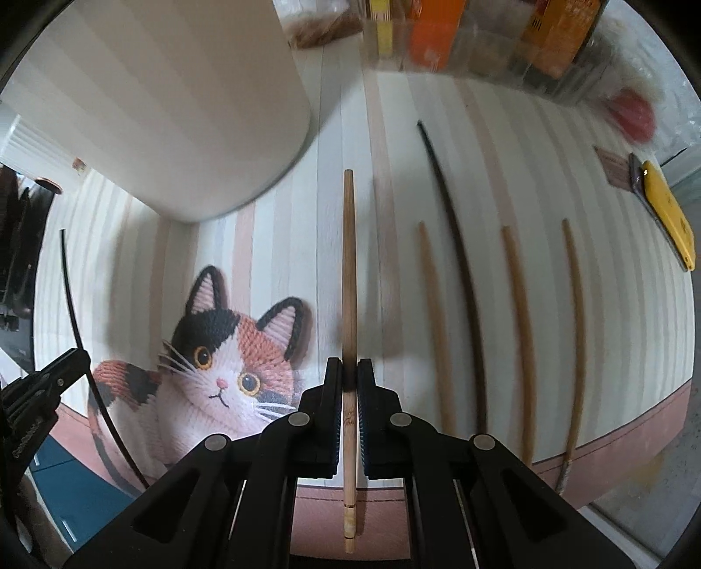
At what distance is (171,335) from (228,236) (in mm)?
88

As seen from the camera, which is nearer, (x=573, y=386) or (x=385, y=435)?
(x=385, y=435)

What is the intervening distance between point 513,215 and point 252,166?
0.18m

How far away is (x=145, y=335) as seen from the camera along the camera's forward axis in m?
0.18

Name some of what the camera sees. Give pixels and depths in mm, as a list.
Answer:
- light wooden chopstick (349, 262): 129 mm
- mat (306, 244): 172 mm

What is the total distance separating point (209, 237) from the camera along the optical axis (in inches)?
7.04

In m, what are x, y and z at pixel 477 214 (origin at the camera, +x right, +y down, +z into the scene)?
(0.086, -0.056, 0.165)

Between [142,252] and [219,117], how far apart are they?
0.15 metres

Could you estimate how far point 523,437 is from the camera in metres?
0.15

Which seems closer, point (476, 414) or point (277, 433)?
point (277, 433)

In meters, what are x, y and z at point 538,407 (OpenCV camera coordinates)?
(0.134, 0.079, 0.148)

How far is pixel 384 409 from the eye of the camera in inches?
3.36

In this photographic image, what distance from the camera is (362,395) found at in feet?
0.31

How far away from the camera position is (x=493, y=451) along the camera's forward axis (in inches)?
2.37

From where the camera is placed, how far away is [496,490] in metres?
0.05

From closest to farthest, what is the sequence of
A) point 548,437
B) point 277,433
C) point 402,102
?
point 277,433 < point 548,437 < point 402,102

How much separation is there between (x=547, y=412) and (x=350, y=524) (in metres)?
0.16

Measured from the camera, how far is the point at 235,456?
0.06 meters
